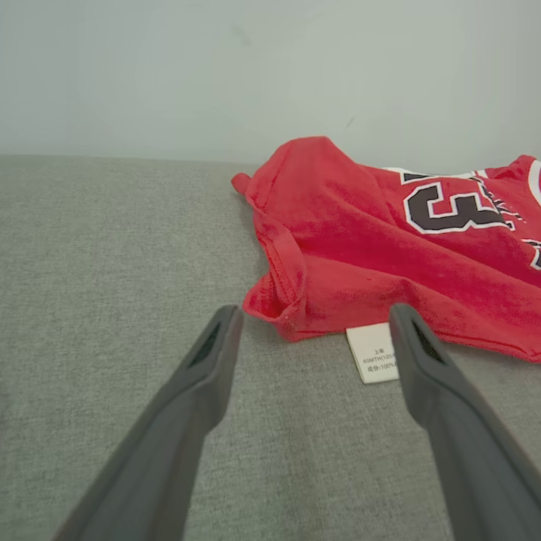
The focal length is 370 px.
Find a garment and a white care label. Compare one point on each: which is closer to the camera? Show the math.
Garment: pixel (465, 245), depth ~ 24.5 cm
White care label: pixel (371, 346), depth ~ 19.0 cm
Depths: 19.0 < 24.5
Answer: white care label
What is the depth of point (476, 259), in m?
0.246
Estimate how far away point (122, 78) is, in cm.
42.7
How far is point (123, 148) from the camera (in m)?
0.477
